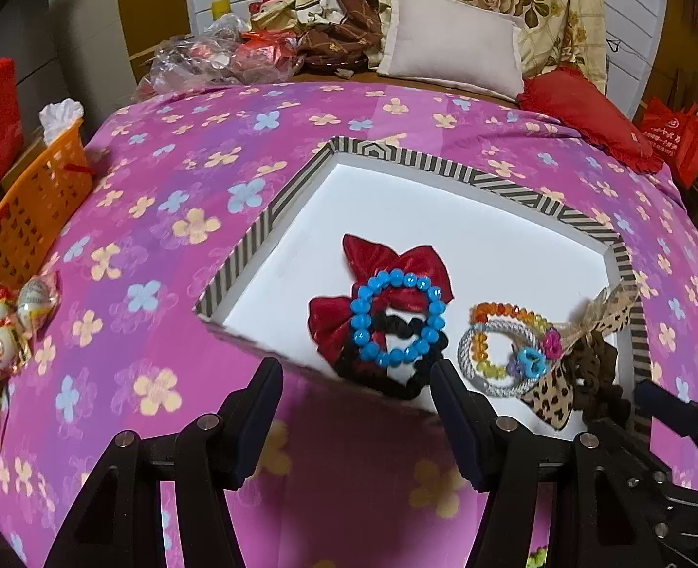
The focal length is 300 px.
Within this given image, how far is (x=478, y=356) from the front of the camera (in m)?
0.179

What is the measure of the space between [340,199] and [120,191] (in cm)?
31.1

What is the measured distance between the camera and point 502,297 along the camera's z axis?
215 mm

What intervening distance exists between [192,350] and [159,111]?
21.84 inches

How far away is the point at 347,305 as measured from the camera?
17.8 cm

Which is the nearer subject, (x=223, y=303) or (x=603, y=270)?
(x=223, y=303)

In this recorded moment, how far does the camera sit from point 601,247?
238mm

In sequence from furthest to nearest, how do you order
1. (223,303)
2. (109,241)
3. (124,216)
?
(124,216), (109,241), (223,303)

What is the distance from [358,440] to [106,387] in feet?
0.649

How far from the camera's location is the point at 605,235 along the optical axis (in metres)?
0.227

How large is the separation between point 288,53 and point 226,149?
0.481m

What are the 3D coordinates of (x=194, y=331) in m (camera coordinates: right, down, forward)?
(-0.114, 0.034, 0.199)

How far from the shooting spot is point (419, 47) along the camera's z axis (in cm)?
58.4

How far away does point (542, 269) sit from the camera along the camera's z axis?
23.2 cm

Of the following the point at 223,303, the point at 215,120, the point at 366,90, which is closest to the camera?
the point at 223,303

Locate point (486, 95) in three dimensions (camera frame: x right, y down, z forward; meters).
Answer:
(0.352, -0.494, 0.610)

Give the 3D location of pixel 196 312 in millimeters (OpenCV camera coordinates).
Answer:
(-93, 16, 166)

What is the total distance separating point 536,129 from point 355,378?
0.485 metres

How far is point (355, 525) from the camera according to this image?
12.9 cm

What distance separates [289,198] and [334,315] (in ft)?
0.392

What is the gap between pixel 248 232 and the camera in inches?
7.96

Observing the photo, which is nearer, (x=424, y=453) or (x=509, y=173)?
(x=424, y=453)

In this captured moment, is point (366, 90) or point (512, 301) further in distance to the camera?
point (366, 90)
